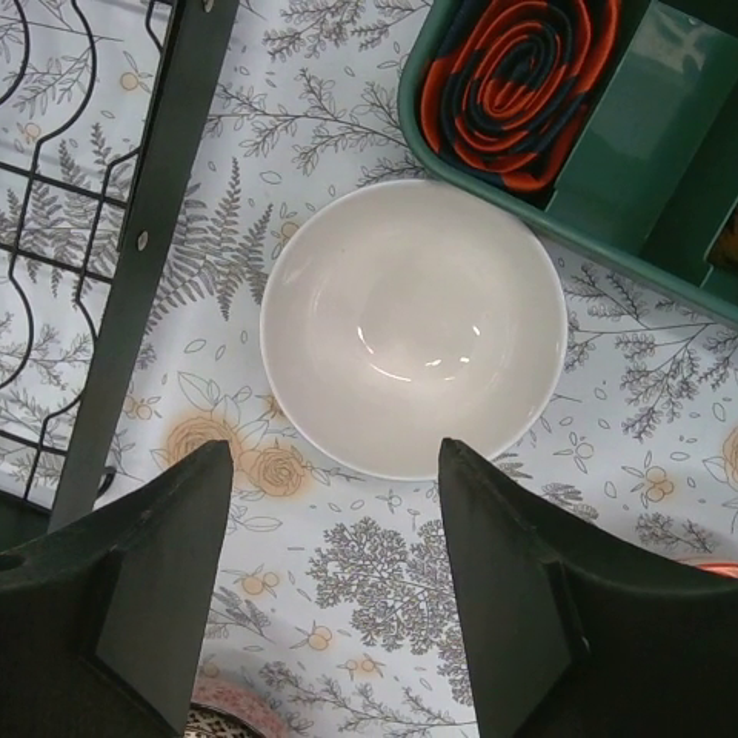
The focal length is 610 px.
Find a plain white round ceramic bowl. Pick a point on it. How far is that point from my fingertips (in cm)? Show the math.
Where the fingertips would meet: at (333, 453), depth ≈ 14.9 cm
Plain white round ceramic bowl: at (415, 315), depth ≈ 28.9 cm
Forward = object depth − fingertip depth = 28.9 − 14.9 = 14.0 cm
Right of the fingertips ≈ 3.8 cm
Down from the fingertips ≈ -4.8 cm
Distance = √(forward² + right² + down²) = √(14.0² + 3.8² + (-4.8)²) = 15.3 cm
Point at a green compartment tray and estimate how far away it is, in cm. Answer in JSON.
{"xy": [704, 83], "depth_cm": 26.0}
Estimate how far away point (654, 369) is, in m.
0.286
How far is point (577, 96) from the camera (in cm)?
21.4
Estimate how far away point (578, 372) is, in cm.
29.0
